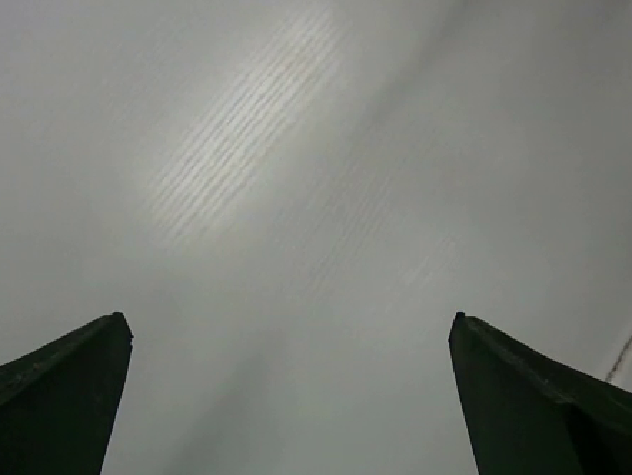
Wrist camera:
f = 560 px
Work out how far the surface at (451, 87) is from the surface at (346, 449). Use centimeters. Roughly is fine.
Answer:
25 cm
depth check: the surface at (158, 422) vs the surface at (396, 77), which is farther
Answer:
the surface at (396, 77)
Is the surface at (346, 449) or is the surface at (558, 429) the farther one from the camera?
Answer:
the surface at (346, 449)
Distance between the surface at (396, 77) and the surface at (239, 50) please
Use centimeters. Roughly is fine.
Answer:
11 cm
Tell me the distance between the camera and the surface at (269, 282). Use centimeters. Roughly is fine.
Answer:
35 cm
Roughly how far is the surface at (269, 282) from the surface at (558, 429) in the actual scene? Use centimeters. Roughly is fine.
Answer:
27 cm
